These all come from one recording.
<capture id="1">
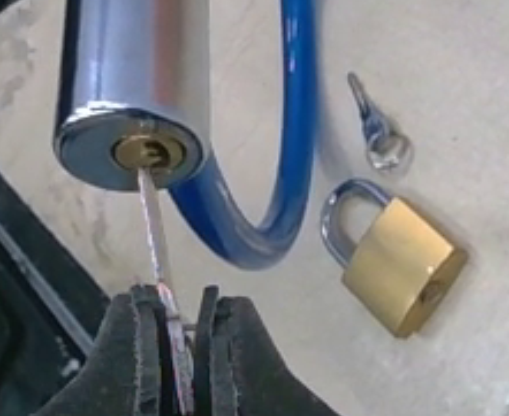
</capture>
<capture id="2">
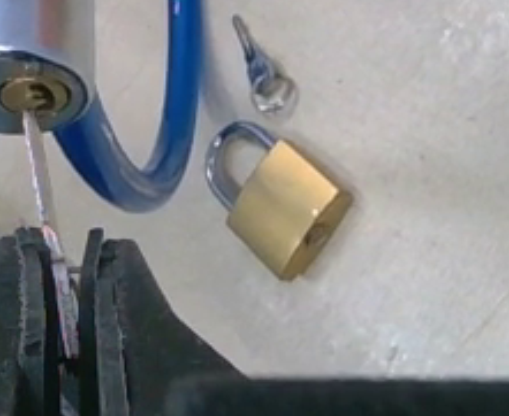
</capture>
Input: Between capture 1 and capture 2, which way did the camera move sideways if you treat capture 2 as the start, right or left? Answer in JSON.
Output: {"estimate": "left"}
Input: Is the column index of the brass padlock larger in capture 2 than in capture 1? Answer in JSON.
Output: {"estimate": "no"}
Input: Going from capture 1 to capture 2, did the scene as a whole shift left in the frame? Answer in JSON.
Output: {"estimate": "yes"}
